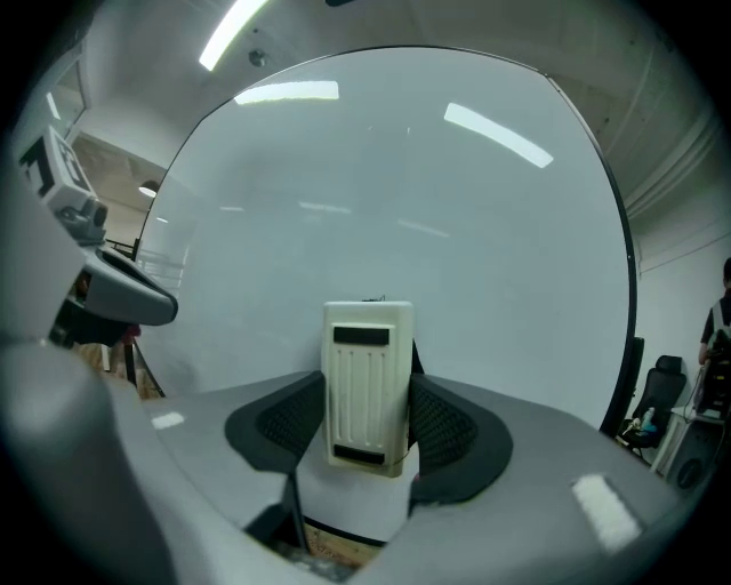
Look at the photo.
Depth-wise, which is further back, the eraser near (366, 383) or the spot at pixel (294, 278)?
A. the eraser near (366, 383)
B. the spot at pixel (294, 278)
B

